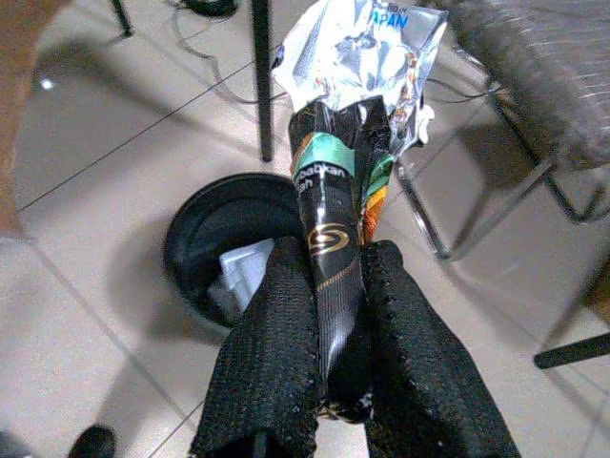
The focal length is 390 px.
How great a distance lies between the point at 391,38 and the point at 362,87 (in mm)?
17

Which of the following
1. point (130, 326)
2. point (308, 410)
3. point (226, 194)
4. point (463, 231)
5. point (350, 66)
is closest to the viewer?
point (308, 410)

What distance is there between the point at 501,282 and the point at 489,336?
0.393ft

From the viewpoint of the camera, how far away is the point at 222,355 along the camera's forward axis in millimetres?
63

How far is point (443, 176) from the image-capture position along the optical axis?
916mm

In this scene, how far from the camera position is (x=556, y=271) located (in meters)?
0.830

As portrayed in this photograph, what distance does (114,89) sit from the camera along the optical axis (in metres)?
0.950

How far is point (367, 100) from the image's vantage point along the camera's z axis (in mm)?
104

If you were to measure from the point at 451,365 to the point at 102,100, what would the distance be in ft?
3.467

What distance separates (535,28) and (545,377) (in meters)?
0.608

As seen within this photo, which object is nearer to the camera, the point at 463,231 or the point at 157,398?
the point at 157,398

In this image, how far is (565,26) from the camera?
53.0 cm

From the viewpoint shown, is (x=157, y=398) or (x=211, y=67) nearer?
(x=157, y=398)

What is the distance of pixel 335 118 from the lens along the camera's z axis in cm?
9.9

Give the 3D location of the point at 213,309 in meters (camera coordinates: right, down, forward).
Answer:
(-0.156, 0.149, 0.671)

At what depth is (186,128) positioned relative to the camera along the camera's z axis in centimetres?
91.7

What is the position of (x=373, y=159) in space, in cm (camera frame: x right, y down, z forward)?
(1.9, -1.7, 10.7)

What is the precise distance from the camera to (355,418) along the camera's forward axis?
6.9 cm

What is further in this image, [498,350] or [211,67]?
[211,67]

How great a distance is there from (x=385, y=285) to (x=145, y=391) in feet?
2.355

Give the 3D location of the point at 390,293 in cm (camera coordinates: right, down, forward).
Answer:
(1.5, 1.3, 7.0)

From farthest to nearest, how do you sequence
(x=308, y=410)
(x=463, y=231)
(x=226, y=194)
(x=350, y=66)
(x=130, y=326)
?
(x=463, y=231), (x=130, y=326), (x=226, y=194), (x=350, y=66), (x=308, y=410)

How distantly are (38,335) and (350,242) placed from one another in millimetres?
806
